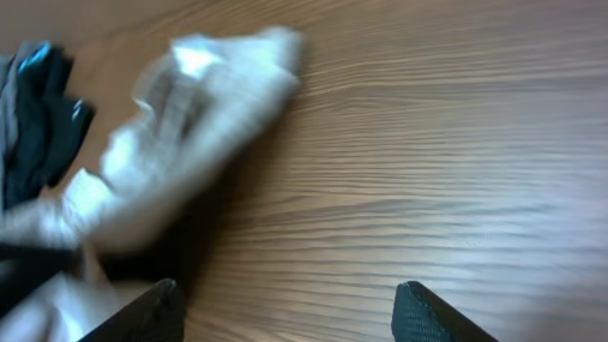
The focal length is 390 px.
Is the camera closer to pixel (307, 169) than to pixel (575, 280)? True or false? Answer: false
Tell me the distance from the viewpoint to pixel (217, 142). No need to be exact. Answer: 0.36 m
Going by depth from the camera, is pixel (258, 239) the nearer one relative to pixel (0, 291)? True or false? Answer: false
